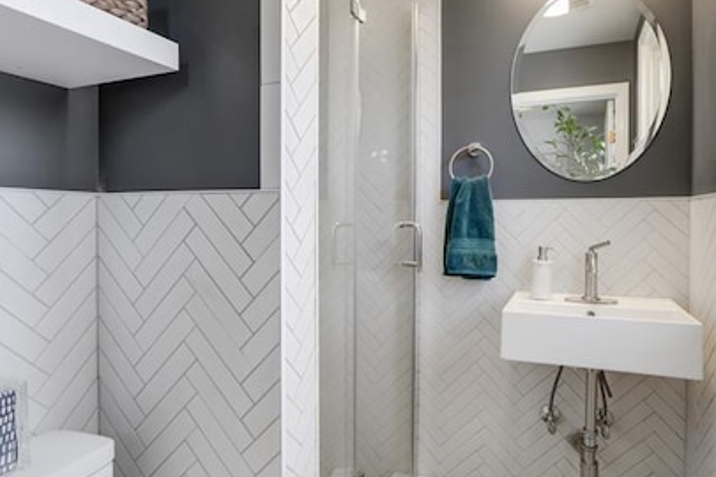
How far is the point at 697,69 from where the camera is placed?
4.87 ft

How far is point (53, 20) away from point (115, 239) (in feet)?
1.84

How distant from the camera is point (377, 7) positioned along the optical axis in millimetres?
1714

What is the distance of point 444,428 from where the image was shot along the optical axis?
200cm

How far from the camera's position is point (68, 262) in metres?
1.22

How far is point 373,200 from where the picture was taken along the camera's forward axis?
1760 millimetres

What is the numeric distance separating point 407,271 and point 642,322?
0.90 metres

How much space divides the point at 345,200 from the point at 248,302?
56 cm

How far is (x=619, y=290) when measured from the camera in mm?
1709

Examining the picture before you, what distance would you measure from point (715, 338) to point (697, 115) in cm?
74

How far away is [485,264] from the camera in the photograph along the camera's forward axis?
179 centimetres

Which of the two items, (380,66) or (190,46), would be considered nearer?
(190,46)

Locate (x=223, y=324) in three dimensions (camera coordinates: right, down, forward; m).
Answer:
(-0.30, 0.19, 1.11)

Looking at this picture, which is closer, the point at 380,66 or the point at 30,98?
the point at 30,98

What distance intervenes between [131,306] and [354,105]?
0.90 meters

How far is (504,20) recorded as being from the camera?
1808 mm

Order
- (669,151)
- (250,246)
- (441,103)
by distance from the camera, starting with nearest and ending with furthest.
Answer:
(250,246) → (669,151) → (441,103)

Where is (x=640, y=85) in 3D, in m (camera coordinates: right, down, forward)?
(1.07, -0.58, 1.64)

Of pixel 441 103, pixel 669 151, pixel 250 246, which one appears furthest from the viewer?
pixel 441 103

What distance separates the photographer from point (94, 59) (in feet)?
3.38

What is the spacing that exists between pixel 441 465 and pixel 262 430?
1.22 meters

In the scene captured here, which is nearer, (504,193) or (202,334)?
(202,334)

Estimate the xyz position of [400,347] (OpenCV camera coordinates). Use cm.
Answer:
(18, 44, 194)
